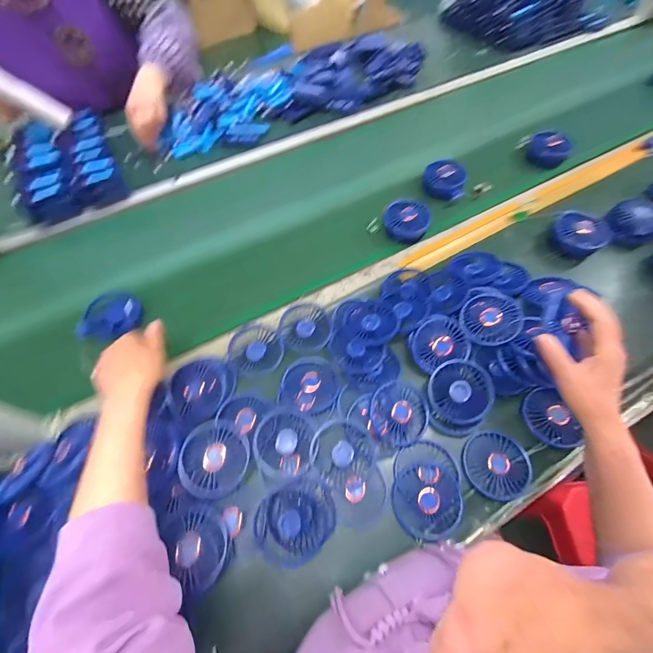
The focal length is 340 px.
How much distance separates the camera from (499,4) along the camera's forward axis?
2.990 ft

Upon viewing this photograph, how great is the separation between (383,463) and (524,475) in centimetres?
18.5

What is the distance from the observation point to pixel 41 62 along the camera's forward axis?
0.78 meters

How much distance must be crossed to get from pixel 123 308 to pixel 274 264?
310mm

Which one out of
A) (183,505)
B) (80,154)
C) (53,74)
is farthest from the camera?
(53,74)

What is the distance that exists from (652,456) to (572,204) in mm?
767

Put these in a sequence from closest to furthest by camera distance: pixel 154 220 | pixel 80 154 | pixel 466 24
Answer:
pixel 154 220 → pixel 80 154 → pixel 466 24

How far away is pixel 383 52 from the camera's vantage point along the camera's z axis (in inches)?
36.53

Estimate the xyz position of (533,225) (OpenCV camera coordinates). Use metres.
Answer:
(0.403, -0.198, 0.659)

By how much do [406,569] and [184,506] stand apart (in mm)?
273

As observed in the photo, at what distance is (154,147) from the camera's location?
778 millimetres

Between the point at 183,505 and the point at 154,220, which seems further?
the point at 154,220

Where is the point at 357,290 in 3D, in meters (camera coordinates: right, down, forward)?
(0.055, -0.063, 0.596)

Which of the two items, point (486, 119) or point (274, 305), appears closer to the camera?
point (274, 305)

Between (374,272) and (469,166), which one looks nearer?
(374,272)

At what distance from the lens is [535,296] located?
0.56 metres

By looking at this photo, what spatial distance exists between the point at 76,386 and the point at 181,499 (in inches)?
9.93

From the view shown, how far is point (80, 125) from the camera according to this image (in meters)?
0.78

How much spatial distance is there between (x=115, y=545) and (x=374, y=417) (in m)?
0.32

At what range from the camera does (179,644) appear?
0.27 m

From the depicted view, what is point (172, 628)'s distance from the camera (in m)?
0.27

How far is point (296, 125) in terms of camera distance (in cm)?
85.4

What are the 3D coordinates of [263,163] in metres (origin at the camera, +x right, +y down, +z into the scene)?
(-0.132, -0.340, 0.703)
